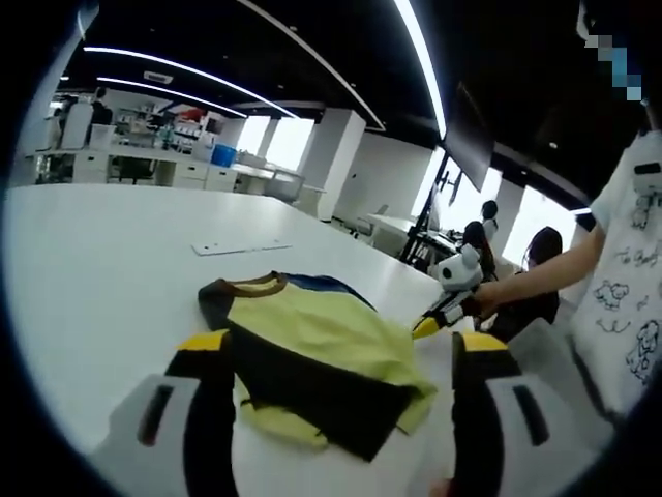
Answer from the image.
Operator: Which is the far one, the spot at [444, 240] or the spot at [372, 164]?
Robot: spot at [372, 164]
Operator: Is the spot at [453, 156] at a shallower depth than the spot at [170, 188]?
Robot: Nope
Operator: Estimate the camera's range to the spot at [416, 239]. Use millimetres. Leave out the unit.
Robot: 1081
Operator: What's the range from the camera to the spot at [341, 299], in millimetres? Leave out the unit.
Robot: 418
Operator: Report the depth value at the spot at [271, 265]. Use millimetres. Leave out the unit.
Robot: 475
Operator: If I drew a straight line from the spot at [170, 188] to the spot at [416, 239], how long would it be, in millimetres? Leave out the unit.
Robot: 1196
